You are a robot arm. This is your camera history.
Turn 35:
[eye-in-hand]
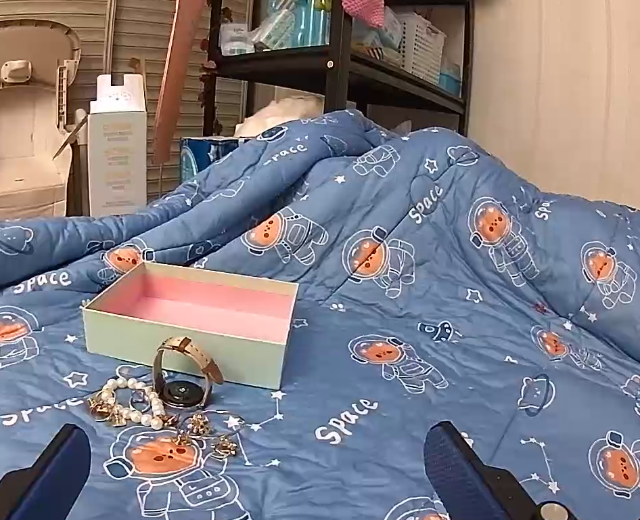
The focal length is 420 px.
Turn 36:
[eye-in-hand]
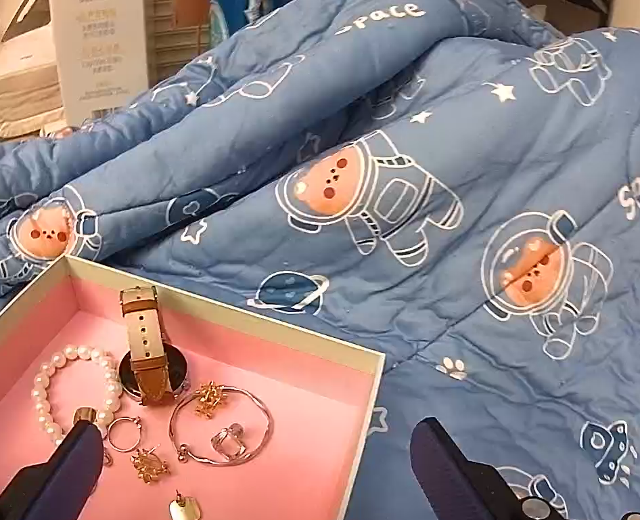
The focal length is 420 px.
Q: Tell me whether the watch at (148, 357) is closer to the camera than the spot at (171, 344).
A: yes
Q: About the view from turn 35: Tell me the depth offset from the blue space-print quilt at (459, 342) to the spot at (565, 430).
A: -0.160 metres
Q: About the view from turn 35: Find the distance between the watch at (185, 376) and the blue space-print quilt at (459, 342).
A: 0.329 metres
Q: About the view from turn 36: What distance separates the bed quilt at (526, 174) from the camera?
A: 0.235 metres
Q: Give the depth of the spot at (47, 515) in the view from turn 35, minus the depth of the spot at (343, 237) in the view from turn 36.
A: -0.199 metres
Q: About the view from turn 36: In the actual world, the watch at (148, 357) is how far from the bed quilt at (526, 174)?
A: 0.239 metres
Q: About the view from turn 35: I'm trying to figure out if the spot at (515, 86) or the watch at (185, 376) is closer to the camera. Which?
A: the watch at (185, 376)
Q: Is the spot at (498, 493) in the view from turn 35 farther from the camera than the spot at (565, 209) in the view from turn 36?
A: no
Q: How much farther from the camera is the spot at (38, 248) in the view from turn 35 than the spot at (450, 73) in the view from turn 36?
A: 0.135 metres
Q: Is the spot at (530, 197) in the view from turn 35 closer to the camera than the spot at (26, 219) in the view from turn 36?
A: no
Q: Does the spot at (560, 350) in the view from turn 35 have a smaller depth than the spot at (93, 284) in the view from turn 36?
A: no
